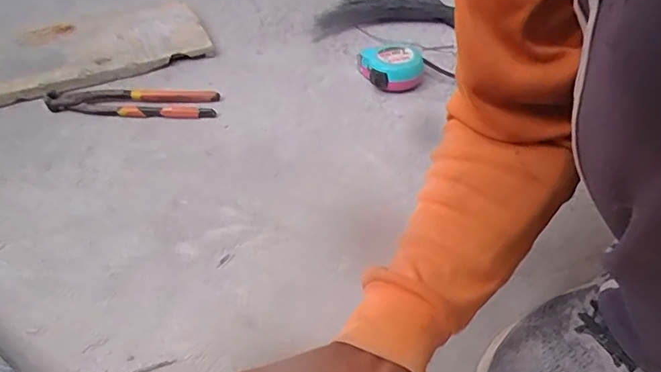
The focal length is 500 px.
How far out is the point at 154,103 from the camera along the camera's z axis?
69.9 centimetres

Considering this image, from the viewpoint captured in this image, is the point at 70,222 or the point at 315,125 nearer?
the point at 70,222

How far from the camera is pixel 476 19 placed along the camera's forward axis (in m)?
0.29

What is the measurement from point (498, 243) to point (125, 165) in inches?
19.10

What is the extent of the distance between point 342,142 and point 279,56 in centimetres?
21.4

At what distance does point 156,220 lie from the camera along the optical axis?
1.886 ft

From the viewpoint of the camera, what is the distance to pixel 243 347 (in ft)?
1.52

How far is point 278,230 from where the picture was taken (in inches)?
21.76

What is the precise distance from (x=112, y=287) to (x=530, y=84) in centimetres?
44.1

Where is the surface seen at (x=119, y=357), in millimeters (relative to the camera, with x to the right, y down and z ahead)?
(-194, 159, 468)

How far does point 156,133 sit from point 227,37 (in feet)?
0.73

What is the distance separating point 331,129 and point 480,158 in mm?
367

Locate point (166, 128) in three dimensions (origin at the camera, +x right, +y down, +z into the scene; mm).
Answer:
(-207, -71, 667)

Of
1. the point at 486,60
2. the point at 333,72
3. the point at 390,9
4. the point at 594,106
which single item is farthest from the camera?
the point at 390,9

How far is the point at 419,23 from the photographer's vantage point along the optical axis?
0.82m

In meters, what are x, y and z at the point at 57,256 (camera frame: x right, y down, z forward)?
(-0.288, 0.076, 0.552)

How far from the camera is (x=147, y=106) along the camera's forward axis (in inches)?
27.50

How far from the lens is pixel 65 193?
0.62 m

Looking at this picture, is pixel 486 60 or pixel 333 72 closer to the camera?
pixel 486 60

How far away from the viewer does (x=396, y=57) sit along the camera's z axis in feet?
2.29

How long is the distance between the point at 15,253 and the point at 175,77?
12.23 inches

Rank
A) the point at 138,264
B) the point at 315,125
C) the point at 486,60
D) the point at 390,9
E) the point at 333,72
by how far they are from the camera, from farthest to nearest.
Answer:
1. the point at 390,9
2. the point at 333,72
3. the point at 315,125
4. the point at 138,264
5. the point at 486,60

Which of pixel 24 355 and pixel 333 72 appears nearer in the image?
pixel 24 355
